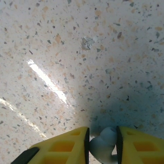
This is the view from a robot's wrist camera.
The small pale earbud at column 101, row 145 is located 0.01 m from the end effector's fingertips.
